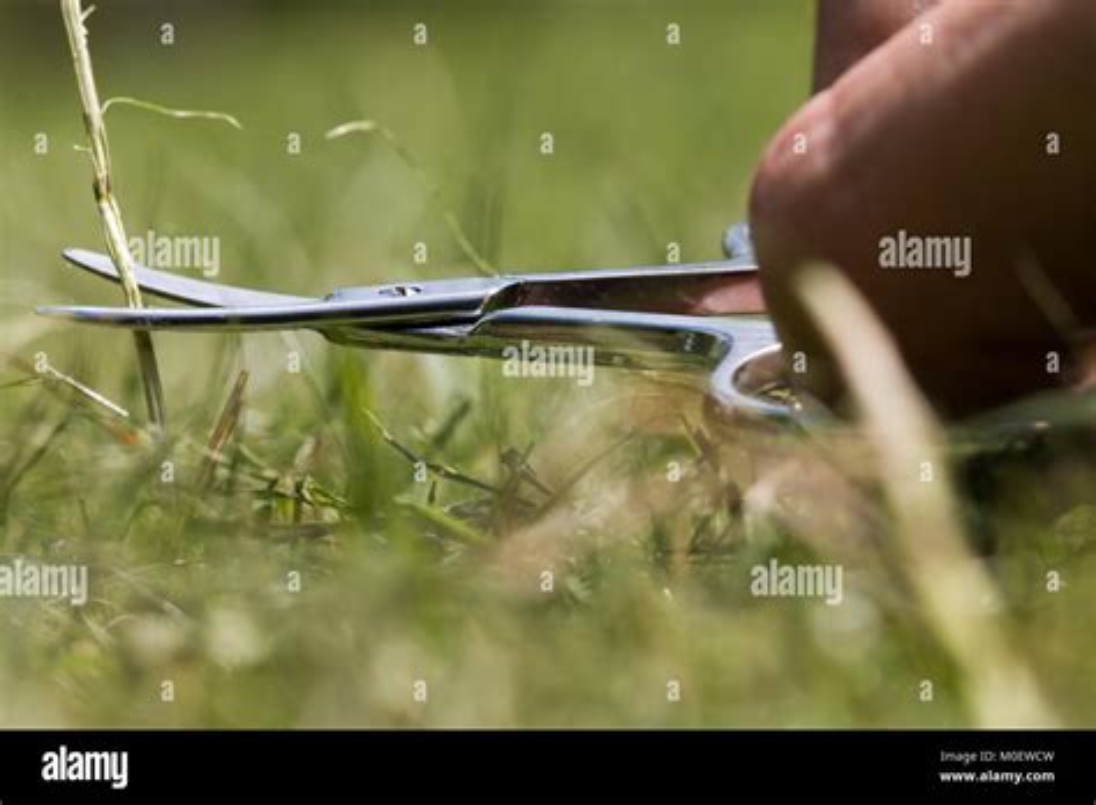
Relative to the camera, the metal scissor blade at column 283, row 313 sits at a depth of 12.1 inches.
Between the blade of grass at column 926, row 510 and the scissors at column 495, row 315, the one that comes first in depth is the blade of grass.
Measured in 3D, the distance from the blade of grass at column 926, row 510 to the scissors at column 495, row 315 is 2.3 inches.
